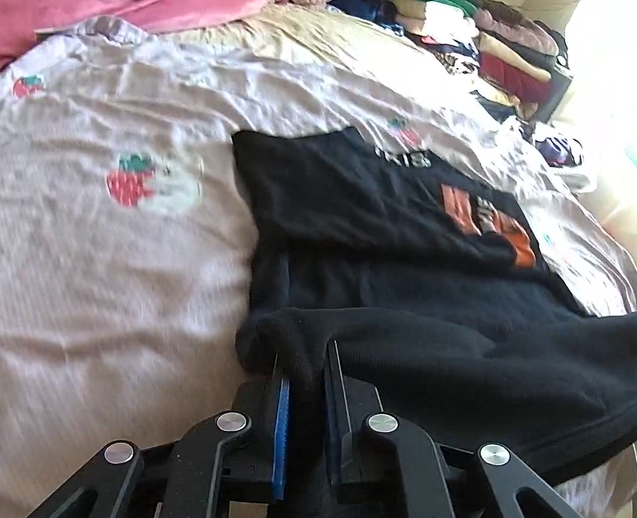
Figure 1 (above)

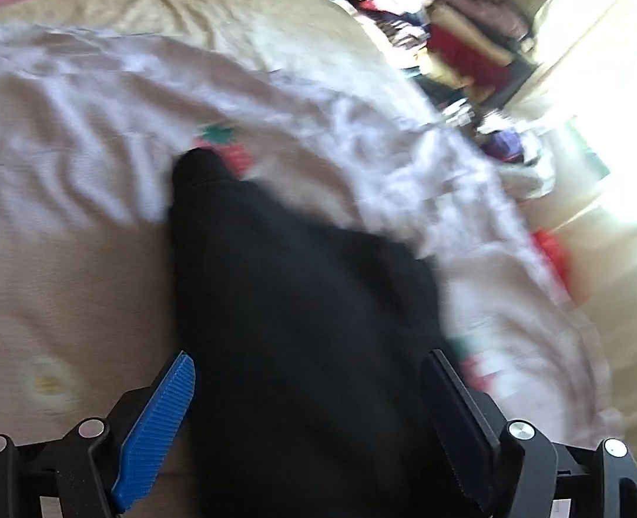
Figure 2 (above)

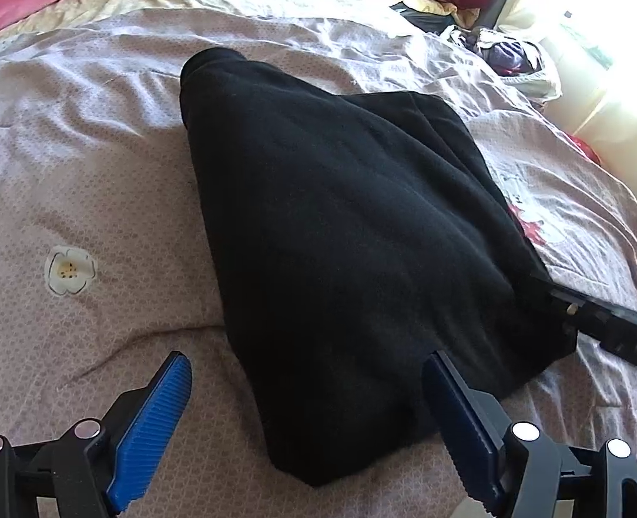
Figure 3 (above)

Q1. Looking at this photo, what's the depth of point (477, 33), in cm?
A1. 123.4 cm.

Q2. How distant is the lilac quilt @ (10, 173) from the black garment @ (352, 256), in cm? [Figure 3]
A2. 23.9 cm.

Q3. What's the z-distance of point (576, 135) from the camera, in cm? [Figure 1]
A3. 145.9 cm.

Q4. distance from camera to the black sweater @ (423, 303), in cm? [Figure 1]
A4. 28.4 cm.

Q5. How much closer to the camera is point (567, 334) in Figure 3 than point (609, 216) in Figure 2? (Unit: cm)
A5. 101.1 cm.

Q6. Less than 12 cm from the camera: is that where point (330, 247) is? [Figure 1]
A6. Nope.

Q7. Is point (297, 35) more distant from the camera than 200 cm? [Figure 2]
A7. Nope.

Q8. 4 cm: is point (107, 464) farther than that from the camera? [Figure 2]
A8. Yep.

